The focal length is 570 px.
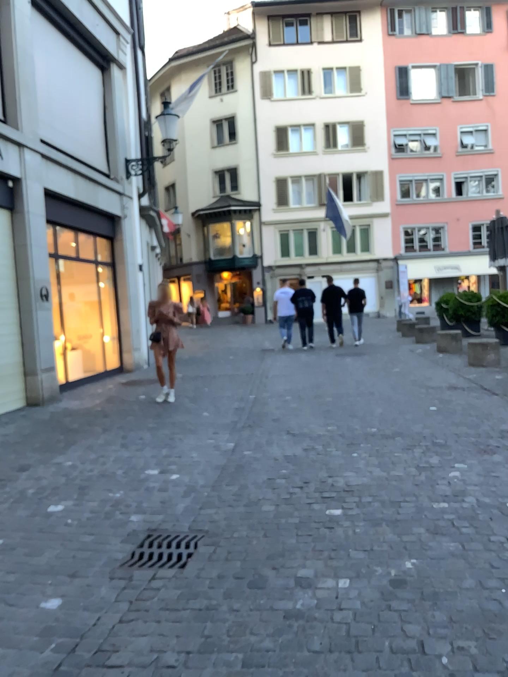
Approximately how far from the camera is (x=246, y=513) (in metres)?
3.58

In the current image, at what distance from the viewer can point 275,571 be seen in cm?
276

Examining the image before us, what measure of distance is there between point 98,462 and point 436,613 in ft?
10.7

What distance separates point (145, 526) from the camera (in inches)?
137

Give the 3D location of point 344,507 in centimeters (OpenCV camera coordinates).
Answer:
(57, 110, 353)

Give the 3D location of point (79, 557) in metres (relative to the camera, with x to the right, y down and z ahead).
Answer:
(-0.94, 1.23, 3.09)

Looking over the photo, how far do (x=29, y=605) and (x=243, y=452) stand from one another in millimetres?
2506

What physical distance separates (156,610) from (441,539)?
1.51 m

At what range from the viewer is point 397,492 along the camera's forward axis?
373 centimetres

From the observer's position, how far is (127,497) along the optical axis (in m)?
4.01

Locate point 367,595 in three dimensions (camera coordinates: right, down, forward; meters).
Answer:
(0.50, 1.15, 2.47)

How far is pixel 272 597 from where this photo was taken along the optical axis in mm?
2514

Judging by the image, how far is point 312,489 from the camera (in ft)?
12.8

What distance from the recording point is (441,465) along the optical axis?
13.8ft

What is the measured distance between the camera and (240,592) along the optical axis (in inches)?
102
